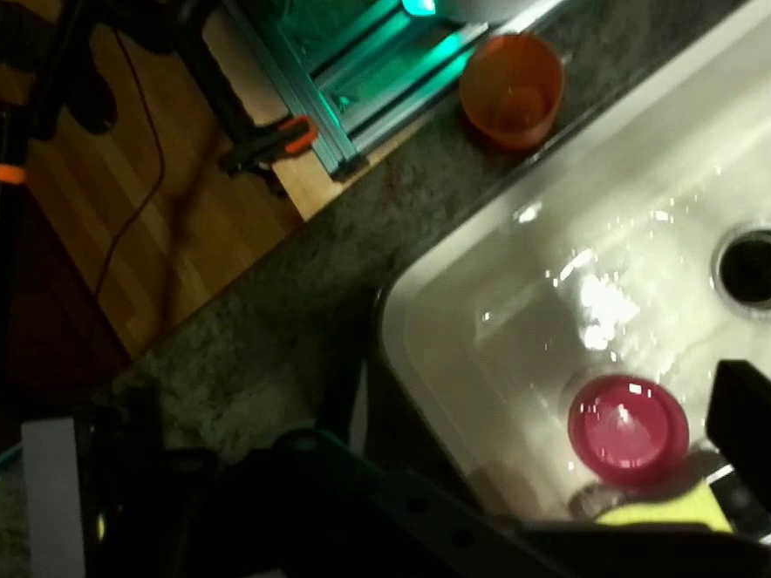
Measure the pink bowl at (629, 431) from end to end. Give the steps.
Real size ≈ 12.2 cm
Edge pixels: (591, 470), (665, 389)
Size in pixels = √((665 - 591)² + (470 - 389)²) = 110 px
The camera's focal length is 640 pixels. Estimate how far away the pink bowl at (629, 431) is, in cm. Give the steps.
Depth = focal length × real size / size in pixels = 640 × 12.2 / 110 = 71.0 cm
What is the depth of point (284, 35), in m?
0.661
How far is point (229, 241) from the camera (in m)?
1.581
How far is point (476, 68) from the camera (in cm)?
48.6
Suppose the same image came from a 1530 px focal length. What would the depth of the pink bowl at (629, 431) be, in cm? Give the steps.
Depth = focal length × real size / size in pixels = 1530 × 12.2 / 110 = 169.7 cm
